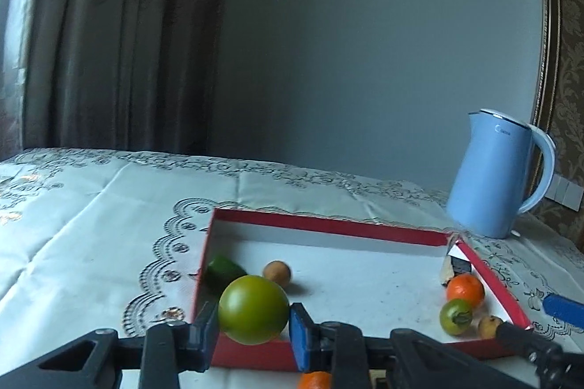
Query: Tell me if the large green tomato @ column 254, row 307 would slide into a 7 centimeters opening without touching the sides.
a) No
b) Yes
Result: b
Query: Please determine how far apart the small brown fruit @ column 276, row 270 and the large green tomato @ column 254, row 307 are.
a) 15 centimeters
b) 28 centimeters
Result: a
